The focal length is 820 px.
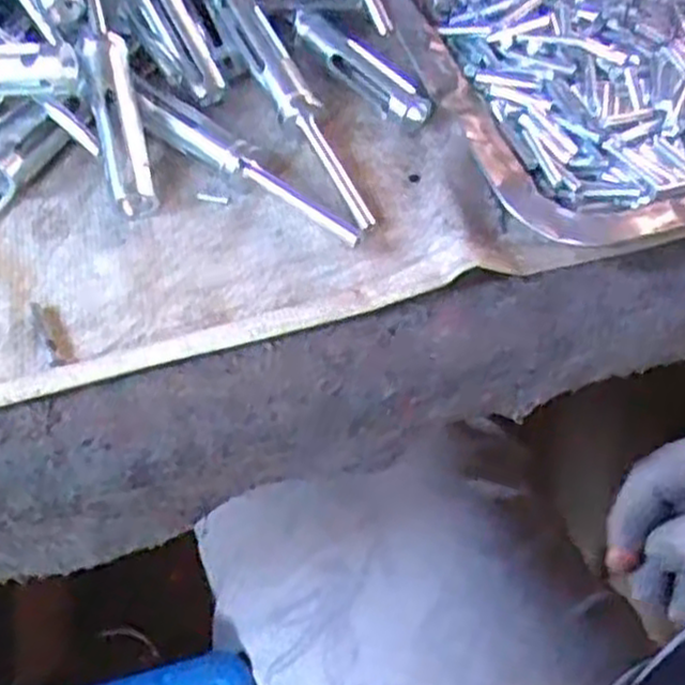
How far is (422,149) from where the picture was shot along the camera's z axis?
343mm

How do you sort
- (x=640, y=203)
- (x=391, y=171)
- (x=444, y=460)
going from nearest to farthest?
(x=640, y=203), (x=391, y=171), (x=444, y=460)

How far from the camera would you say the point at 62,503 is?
0.266m

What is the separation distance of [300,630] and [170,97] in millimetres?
237

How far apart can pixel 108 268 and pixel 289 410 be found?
0.090m

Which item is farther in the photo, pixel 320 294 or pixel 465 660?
pixel 465 660

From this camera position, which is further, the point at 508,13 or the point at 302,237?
the point at 508,13

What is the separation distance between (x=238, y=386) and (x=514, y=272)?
4.32 inches

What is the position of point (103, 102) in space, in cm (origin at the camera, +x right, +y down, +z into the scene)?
(-9.3, -9.3, 32.1)

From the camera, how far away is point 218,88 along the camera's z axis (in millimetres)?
350

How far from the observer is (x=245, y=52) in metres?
0.346

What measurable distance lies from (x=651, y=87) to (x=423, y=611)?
243 millimetres

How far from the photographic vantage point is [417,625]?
1.166ft

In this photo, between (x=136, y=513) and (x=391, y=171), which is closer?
(x=136, y=513)

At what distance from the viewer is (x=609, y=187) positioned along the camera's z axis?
309 millimetres

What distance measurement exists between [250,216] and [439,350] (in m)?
0.093

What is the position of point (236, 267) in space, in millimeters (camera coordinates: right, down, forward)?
(-40, -28, 307)

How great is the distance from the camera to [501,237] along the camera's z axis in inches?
12.34

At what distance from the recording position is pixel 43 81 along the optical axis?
307mm

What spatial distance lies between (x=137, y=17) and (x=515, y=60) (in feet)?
0.534

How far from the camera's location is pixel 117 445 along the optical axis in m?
0.262

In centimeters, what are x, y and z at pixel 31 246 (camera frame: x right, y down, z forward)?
(-11.6, -3.6, 31.1)

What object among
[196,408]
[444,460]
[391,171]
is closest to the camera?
[196,408]
